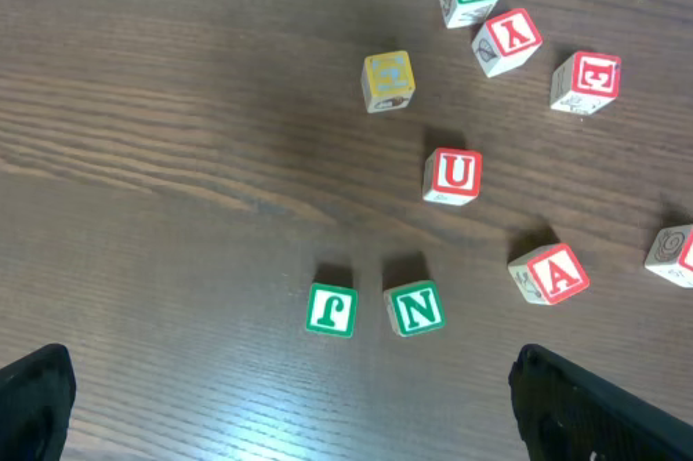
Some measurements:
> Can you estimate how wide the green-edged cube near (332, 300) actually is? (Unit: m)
About 0.030 m, judging by the image.
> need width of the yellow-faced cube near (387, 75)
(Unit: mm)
Around 35 mm, I'd say.
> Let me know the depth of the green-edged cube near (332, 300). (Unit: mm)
285 mm.
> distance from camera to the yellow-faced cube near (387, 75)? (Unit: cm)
It's roughly 30.7 cm from the lens.
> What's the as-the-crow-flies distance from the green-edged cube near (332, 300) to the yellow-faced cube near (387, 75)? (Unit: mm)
About 157 mm.
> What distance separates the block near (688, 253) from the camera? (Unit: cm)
27.6 cm.
